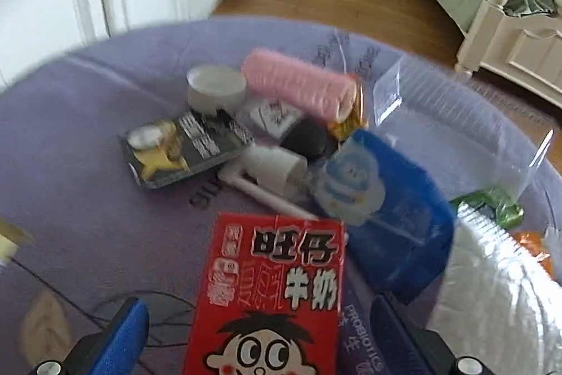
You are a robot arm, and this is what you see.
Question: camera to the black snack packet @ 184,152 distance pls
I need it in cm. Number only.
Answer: 17.0

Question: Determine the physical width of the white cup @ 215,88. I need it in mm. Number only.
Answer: 36

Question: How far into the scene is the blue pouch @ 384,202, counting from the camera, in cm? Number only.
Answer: 14.4

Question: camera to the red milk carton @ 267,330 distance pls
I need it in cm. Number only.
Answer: 10.3

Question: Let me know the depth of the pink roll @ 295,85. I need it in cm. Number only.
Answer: 18.9

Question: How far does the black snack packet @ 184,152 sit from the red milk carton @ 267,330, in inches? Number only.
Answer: 4.1

